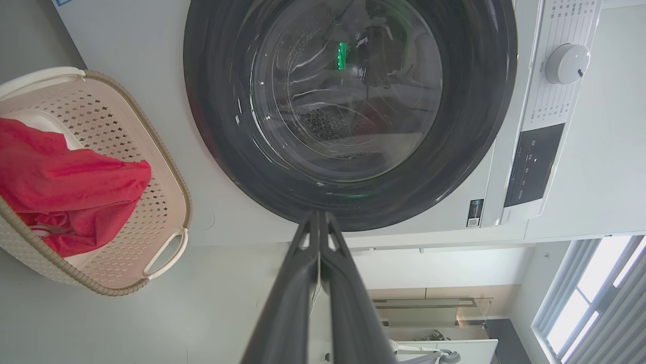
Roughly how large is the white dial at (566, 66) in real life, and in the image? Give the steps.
Real span ≈ 5.2 cm
Edges: (564, 84), (570, 43)
Span in the image = √((570 − 564)² + (84 − 43)²) = 41 px
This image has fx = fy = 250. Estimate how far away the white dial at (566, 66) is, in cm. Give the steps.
Distance = focal length × real span / span in the image = 250 × 5.2 / 41 = 31.7 cm
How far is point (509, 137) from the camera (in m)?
0.364
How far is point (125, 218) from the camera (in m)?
0.303
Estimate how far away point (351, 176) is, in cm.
43.5
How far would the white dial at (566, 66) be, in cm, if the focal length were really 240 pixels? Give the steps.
Distance = focal length × real span / span in the image = 240 × 5.2 / 41 = 30.4 cm
